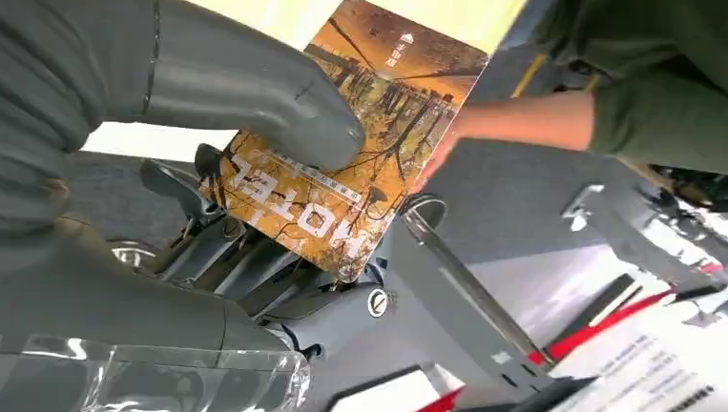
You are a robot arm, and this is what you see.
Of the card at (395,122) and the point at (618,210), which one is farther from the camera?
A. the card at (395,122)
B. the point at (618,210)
B.
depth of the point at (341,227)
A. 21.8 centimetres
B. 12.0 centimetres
B.
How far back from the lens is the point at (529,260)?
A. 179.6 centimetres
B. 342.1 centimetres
B.
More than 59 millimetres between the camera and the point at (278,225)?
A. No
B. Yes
B.
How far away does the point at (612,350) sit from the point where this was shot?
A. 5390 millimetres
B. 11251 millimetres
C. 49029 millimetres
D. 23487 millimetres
A.
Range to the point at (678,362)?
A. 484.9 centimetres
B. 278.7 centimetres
A.
